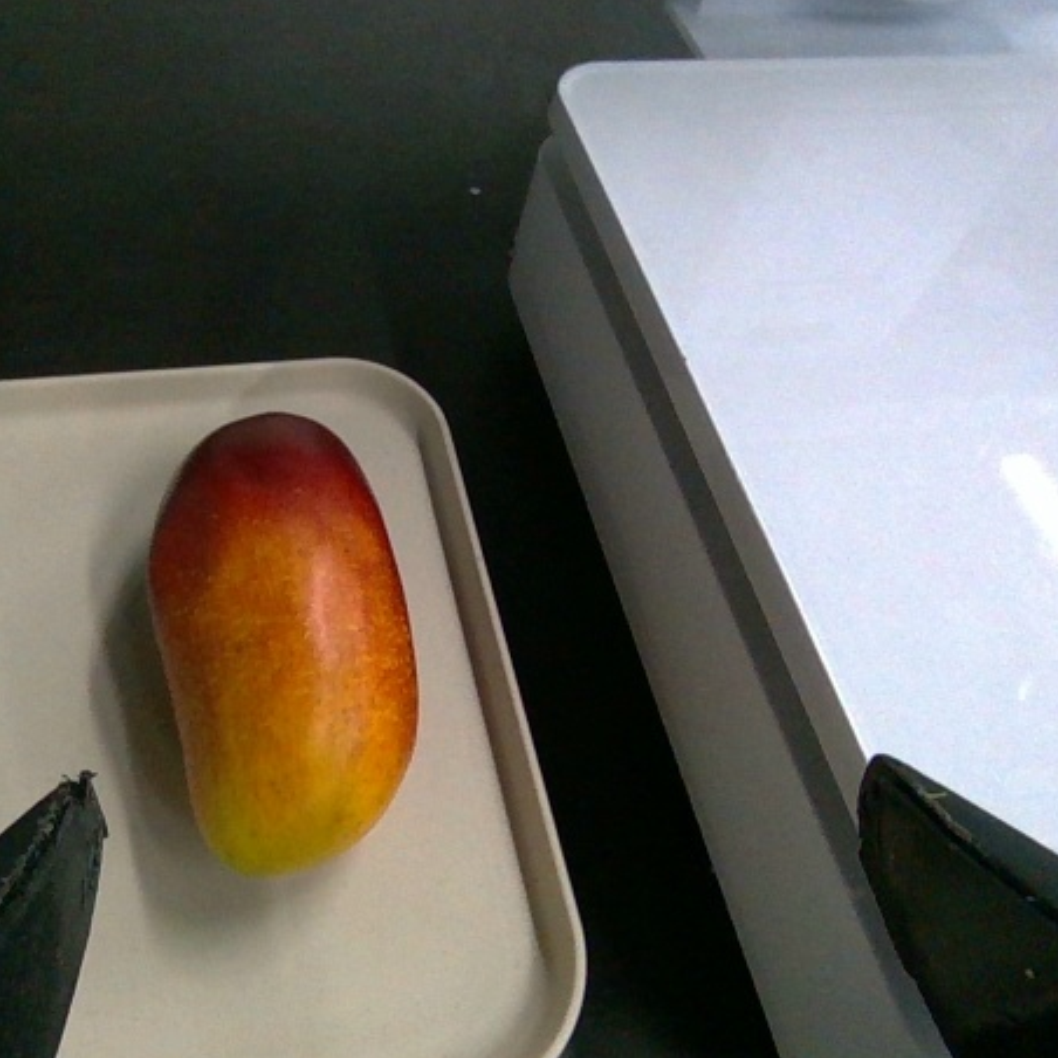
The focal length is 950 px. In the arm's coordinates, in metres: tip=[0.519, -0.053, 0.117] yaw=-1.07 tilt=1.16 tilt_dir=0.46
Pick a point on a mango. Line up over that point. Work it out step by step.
Mango: at (272, 579)
Going straight down, the gripper lands at: (392, 1032)
Gap right in the picture ~ -0.029 m
Gap up in the picture ~ 0.083 m
Picture right, in the arm's axes = (cos(yaw), sin(yaw)) = (cos(-1.07), sin(-1.07)) = (0.480, -0.877)
Picture up, in the arm's axes = (-sin(yaw), cos(yaw)) = (0.877, 0.480)
Move = gap right * picture right + gap up * picture up = -0.029 * (0.480, -0.877) + 0.083 * (0.877, 0.480) = (0.059, 0.065) m
New position = tip + move = (0.519, -0.053) + (0.059, 0.065) = (0.578, 0.012) m
Length of the move = sqrt(0.059**2 + 0.065**2) = 0.088 m
Already lined up (within 0.02 m)? 0.088 >= 0.02, so no
